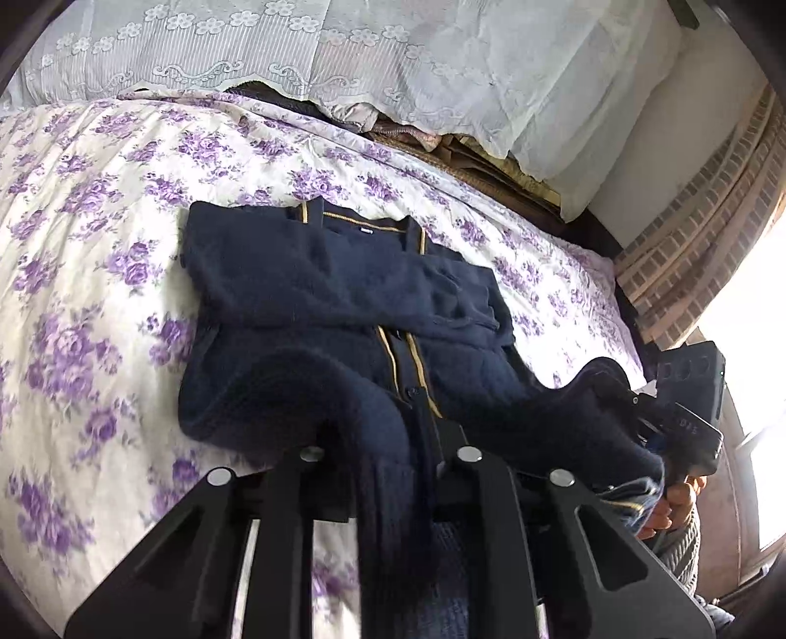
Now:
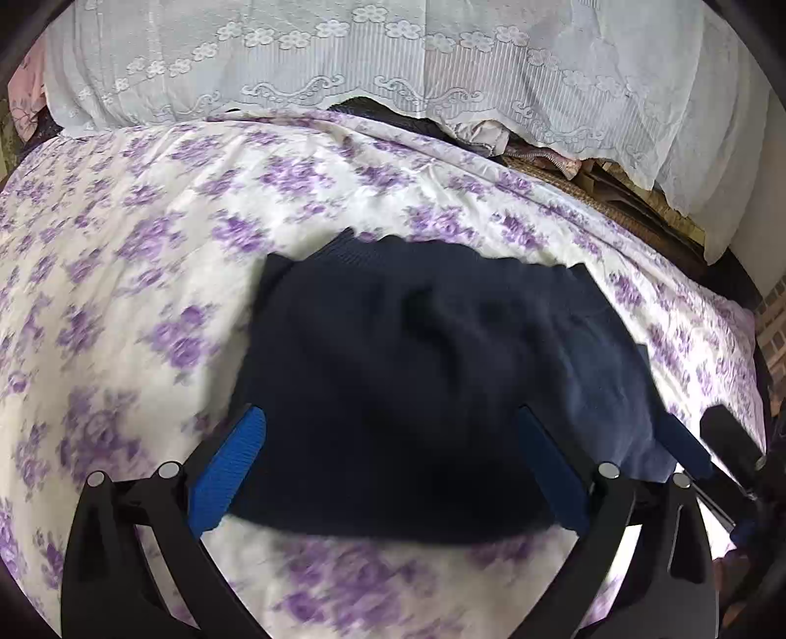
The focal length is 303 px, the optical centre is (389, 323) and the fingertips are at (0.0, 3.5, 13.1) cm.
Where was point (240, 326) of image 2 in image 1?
[176, 255]
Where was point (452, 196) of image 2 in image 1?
[326, 163]
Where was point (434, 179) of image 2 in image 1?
[311, 150]
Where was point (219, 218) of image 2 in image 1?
[150, 179]
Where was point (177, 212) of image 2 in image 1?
[111, 175]
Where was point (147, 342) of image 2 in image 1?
[105, 267]
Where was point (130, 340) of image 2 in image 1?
[89, 269]
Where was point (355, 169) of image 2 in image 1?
[250, 142]
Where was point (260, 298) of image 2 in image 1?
[188, 236]
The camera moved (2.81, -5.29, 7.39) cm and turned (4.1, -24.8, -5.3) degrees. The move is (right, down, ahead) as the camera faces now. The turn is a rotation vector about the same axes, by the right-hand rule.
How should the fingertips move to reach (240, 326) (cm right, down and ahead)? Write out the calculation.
Match in image 1: (176, 255)
Lens distortion: too large to triangulate
Depth by eye ≈ 18.2 cm
Right of the camera ≈ -9.7 cm
Down from the camera ≈ 0.2 cm
Offset = (right, down, depth) − fingertips = (-9.7, 0.2, 18.2) − (0.0, 3.5, 13.1) = (-9.7, -3.3, 5.1) cm
Would the fingertips close on that exact spot? no
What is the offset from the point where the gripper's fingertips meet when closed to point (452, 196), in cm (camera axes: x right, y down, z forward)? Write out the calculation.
Match in image 1: (326, 163)
Lens distortion: too large to triangulate
Depth by eye ≈ 30.1 cm
Right of the camera ≈ 6.8 cm
Down from the camera ≈ -13.6 cm
Offset = (right, down, depth) − fingertips = (6.8, -13.6, 30.1) − (0.0, 3.5, 13.1) = (6.8, -17.1, 17.0) cm
Would the fingertips close on that exact spot? no
